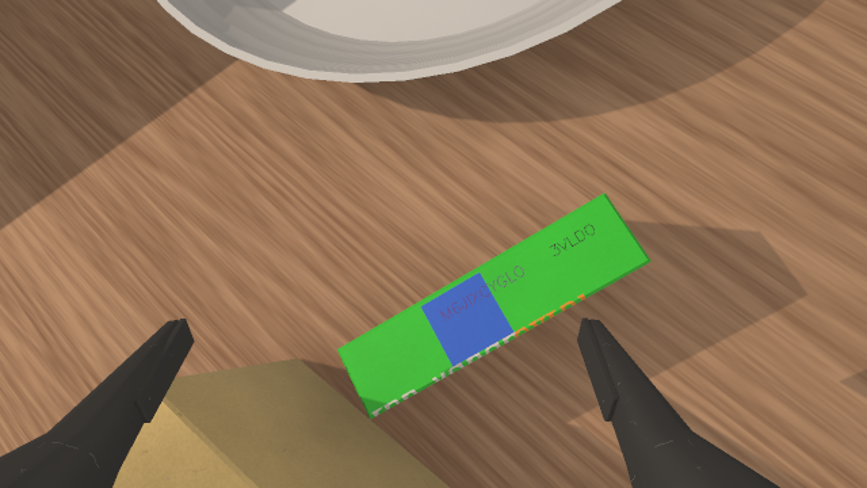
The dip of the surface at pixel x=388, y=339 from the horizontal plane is 0°.
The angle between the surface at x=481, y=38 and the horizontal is 41°.
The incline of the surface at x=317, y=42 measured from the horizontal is 41°.
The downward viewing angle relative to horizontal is 75°.
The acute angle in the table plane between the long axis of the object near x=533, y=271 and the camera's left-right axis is 29°.
